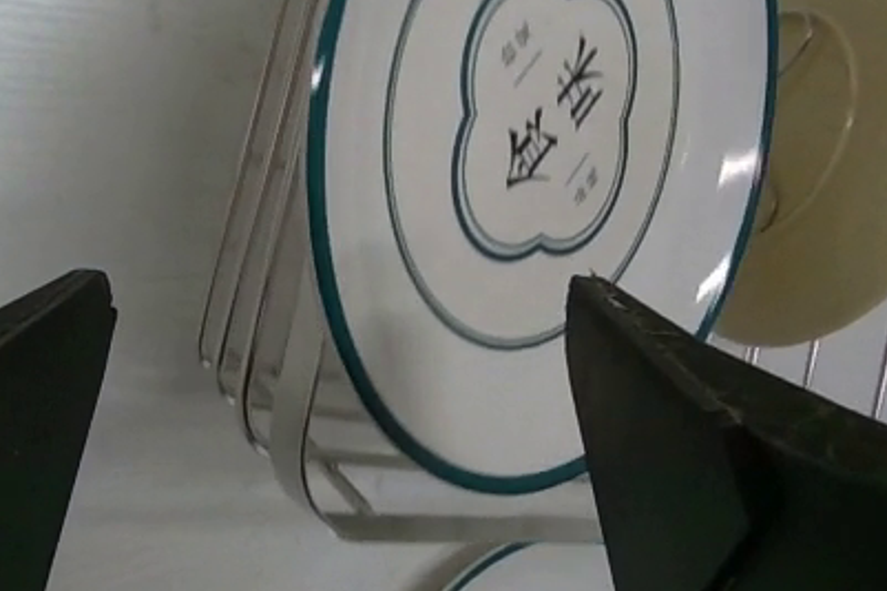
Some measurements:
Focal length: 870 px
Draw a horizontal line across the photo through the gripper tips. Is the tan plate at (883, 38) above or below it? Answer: above
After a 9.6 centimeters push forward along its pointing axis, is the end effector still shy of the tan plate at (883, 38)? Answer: yes
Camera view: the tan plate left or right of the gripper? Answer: right
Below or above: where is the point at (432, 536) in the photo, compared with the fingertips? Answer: below
